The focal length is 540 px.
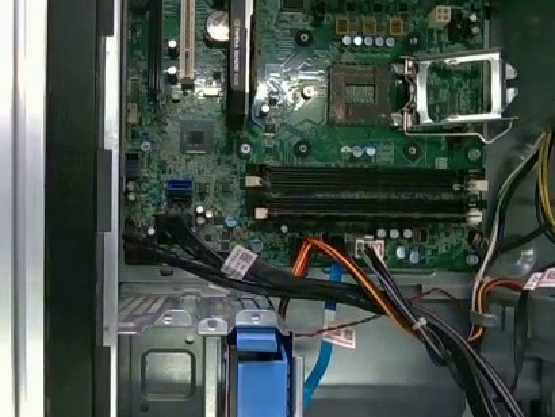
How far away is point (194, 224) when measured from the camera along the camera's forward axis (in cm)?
35.4

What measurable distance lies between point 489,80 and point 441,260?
0.123m

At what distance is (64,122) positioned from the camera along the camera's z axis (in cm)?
19.8

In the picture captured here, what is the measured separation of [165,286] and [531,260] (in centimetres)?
25.7

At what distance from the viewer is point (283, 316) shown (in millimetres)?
309

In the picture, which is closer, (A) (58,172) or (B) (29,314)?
(A) (58,172)

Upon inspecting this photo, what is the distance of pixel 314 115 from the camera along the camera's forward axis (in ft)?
1.224

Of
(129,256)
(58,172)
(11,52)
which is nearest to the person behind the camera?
(58,172)

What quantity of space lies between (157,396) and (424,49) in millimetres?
301

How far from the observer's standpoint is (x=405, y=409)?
1.270 feet

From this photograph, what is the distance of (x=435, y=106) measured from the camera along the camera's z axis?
0.383 m

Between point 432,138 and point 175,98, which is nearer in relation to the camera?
point 175,98

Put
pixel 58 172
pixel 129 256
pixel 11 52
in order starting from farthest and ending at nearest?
pixel 11 52
pixel 129 256
pixel 58 172

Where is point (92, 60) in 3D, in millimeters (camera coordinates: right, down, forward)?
(-70, -56, 201)

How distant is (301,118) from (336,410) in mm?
207

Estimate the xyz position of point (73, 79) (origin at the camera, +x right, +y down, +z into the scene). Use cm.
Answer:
(-7.7, -4.9, 19.9)

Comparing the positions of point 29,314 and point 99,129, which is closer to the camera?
point 99,129

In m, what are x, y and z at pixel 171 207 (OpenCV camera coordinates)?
(-0.071, 0.000, 0.354)

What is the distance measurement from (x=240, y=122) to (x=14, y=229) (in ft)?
0.590

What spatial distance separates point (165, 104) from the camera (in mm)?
359

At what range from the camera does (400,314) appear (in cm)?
31.6

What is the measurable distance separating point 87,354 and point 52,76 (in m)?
0.106

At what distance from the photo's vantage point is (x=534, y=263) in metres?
0.394
